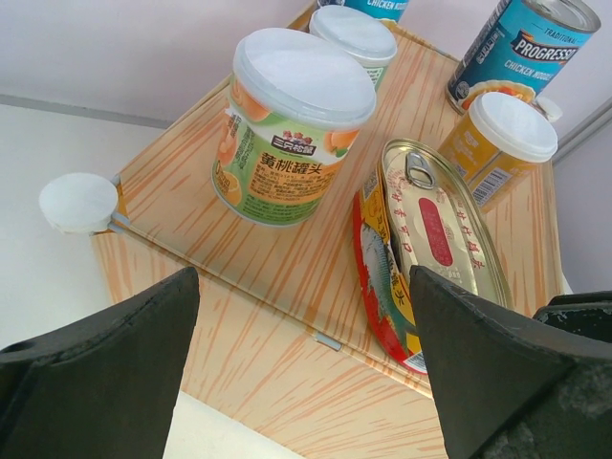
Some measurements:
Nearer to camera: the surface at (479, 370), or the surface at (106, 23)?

The surface at (479, 370)

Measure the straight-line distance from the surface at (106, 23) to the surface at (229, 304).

Approx. 51.3 cm

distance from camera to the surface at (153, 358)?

Approx. 10.5 cm

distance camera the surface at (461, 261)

Approx. 20.7 cm

